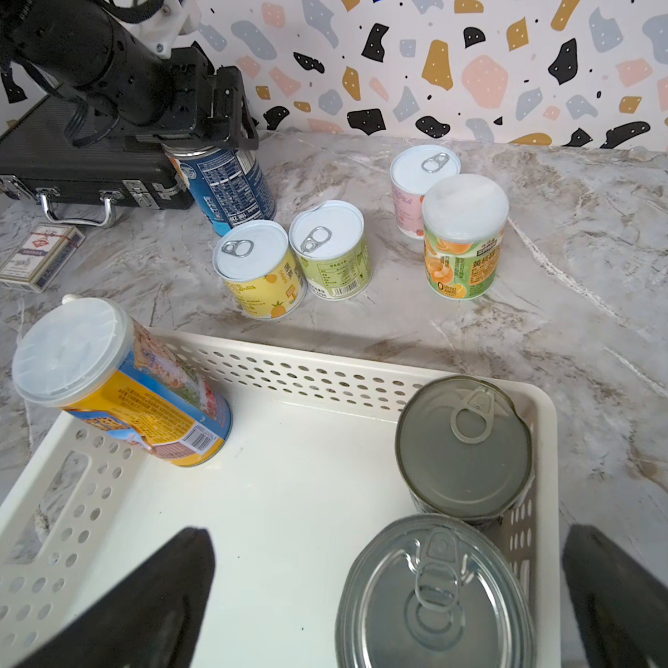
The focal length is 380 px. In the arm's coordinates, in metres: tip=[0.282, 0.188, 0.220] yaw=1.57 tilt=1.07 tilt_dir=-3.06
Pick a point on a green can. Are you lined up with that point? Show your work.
Green can: at (326, 235)
Spot straight below the gripper: (421, 573)
Gap right in the image ≈ -0.086 m
Gap up in the image ≈ 0.266 m
Image right, in the arm's axes = (cos(yaw), sin(yaw)) = (cos(1.57), sin(1.57)) = (0.001, 1.000)
Image up, in the arm's axes = (-sin(yaw), cos(yaw)) = (-1.000, 0.001)
Move = gap right × image right + gap up × image up = -0.086 × (0.001, 1.000) + 0.266 × (-1.000, 0.001) = (-0.266, -0.086) m
Goal = tip + move = (0.282, 0.188) + (-0.266, -0.086) = (0.016, 0.102) m
Length of the move = √((-0.266)² + (-0.086)²) = 0.280 m
Lined up (within 0.02 m)? 0.280 ≥ 0.02, so no
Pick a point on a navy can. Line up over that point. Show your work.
Navy can: at (222, 172)
Spot straight below the gripper: (421, 573)
Gap right in the image ≈ -0.197 m
Gap up in the image ≈ 0.334 m
Image right, in the arm's axes = (cos(yaw), sin(yaw)) = (cos(1.57), sin(1.57)) = (0.001, 1.000)
Image up, in the arm's axes = (-sin(yaw), cos(yaw)) = (-1.000, 0.001)
Move = gap right × image right + gap up × image up = -0.197 × (0.001, 1.000) + 0.334 × (-1.000, 0.001) = (-0.334, -0.197) m
Goal = tip + move = (0.282, 0.188) + (-0.334, -0.197) = (-0.052, -0.009) m
Length of the move = √((-0.334)² + (-0.197)²) = 0.388 m
Lined up already (within 0.02 m)? 0.388 ≥ 0.02, so no
